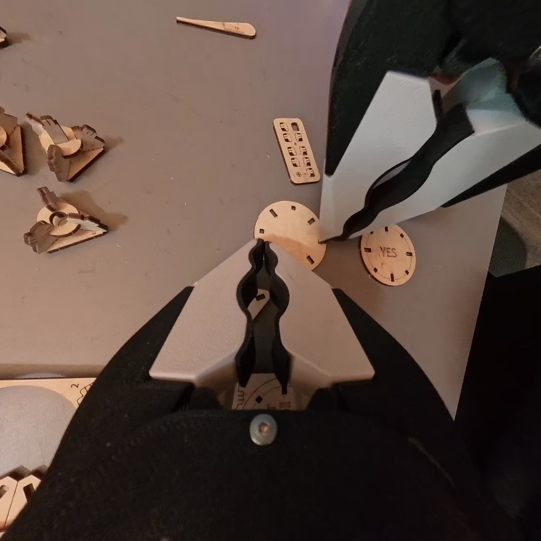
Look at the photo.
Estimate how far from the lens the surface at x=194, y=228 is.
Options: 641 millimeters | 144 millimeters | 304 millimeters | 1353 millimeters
144 millimeters

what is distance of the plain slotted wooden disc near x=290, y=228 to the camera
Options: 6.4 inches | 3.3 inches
6.4 inches

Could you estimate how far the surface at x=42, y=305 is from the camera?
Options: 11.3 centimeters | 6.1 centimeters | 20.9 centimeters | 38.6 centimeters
11.3 centimeters

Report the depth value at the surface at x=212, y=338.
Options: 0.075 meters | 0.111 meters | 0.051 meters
0.075 meters

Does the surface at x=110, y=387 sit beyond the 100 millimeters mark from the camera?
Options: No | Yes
No

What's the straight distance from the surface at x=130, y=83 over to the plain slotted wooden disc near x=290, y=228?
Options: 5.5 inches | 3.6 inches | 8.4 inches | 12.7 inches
5.5 inches

